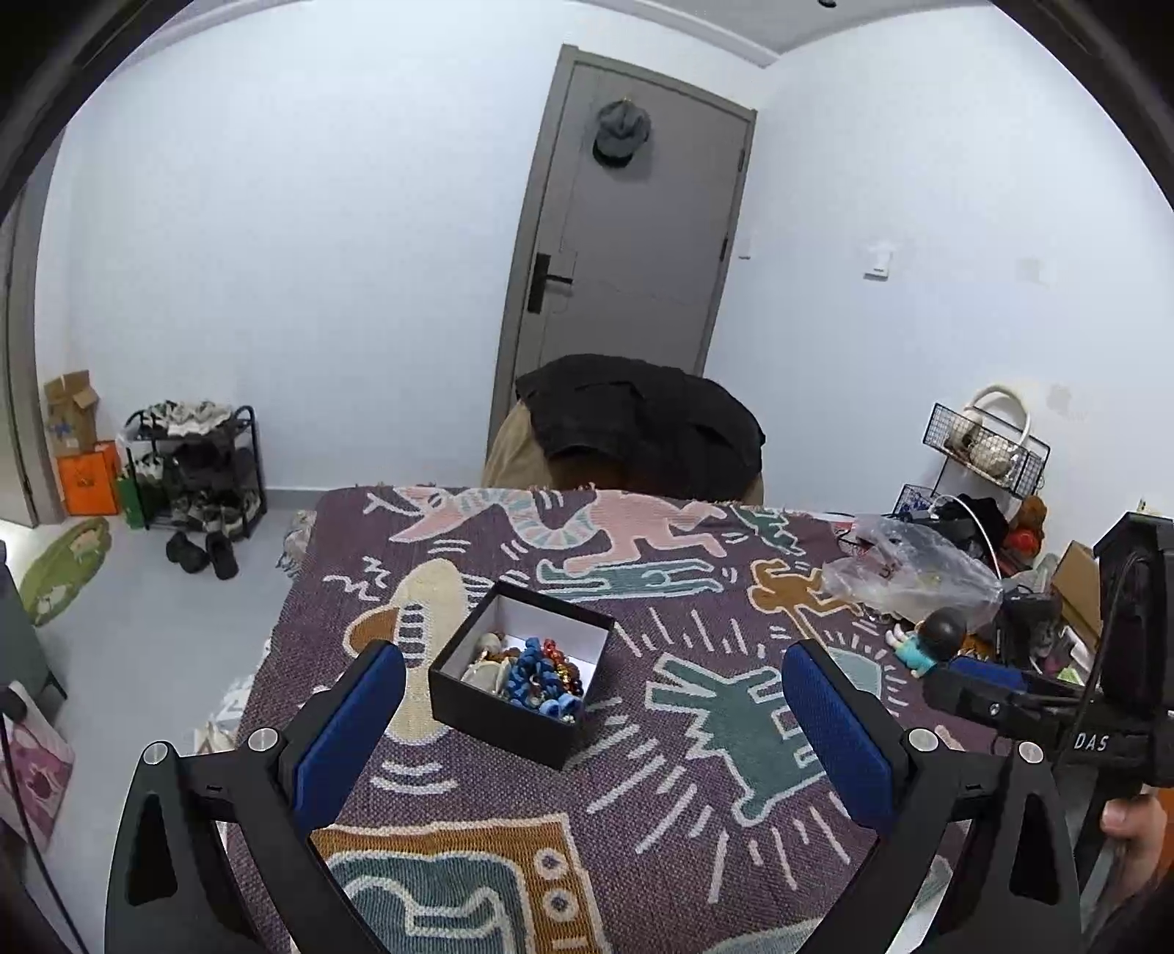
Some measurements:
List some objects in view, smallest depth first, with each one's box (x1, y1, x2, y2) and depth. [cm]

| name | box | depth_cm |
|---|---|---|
| black open box | [429, 582, 614, 771] | 38.0 |
| clear plastic bag | [823, 517, 1003, 633] | 47.1 |
| black jacket | [517, 354, 765, 501] | 81.6 |
| gray cap | [593, 99, 651, 167] | 118.3 |
| gray door | [497, 48, 754, 391] | 159.5 |

